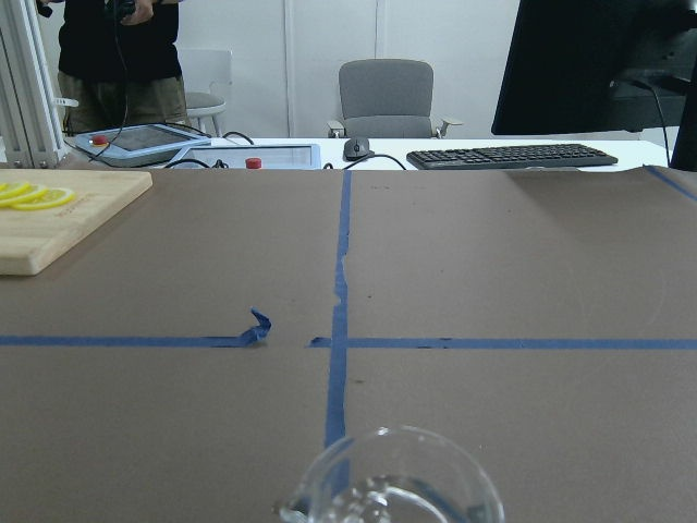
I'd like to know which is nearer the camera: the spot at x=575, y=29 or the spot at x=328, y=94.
The spot at x=575, y=29.
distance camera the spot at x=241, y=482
Approx. 22.0 centimeters.
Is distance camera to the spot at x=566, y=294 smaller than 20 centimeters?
No.
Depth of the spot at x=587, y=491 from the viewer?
Approx. 21.7 centimeters.
